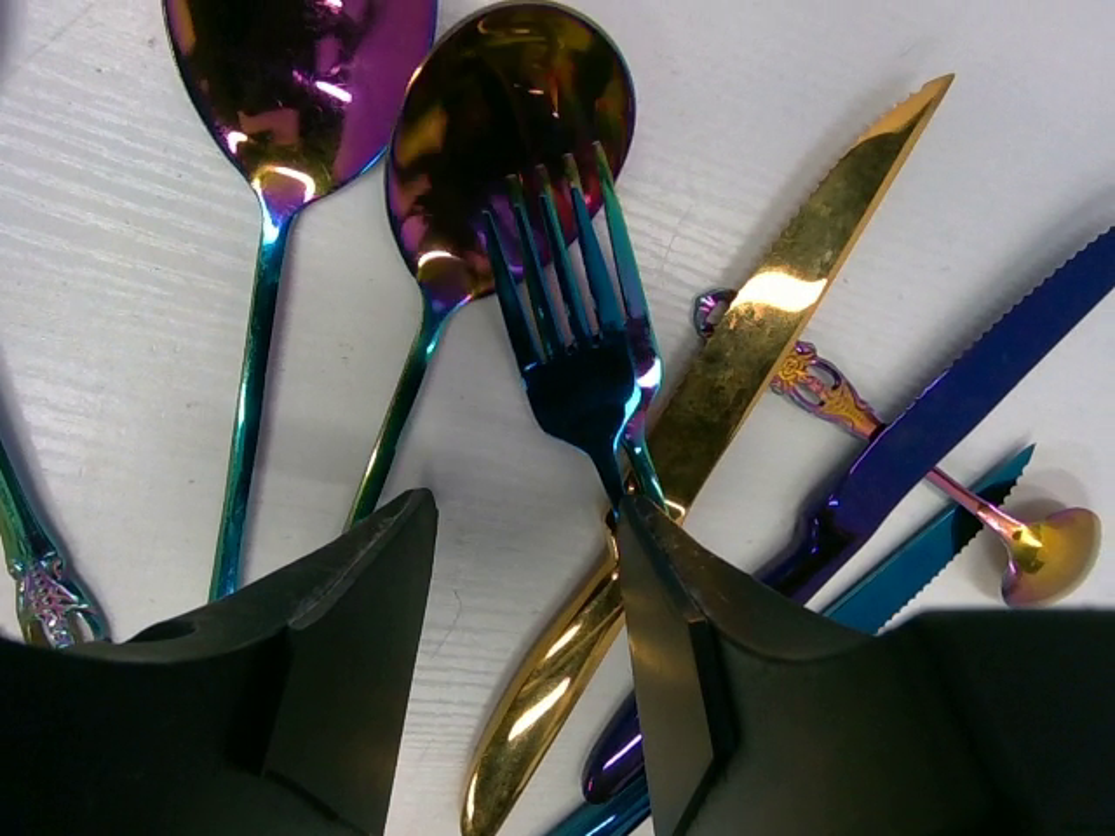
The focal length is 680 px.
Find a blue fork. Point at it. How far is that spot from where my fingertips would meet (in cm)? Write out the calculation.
Where the fingertips would meet: at (525, 506), depth ≈ 14.9 cm
Blue fork: at (594, 382), depth ≈ 13.7 cm
Ahead = object depth − fingertip depth = 13.7 − 14.9 = -1.2 cm
Right of the fingertips ≈ 1.4 cm
Down from the fingertips ≈ -2.6 cm
Distance = √(ahead² + right² + down²) = √((-1.2)² + 1.4² + (-2.6)²) = 3.2 cm
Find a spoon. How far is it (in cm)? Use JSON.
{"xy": [297, 82], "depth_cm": 11.0}
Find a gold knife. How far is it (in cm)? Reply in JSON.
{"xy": [760, 326], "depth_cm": 14.9}
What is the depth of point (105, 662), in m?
0.042
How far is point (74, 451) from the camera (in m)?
0.130
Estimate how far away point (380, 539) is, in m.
0.111
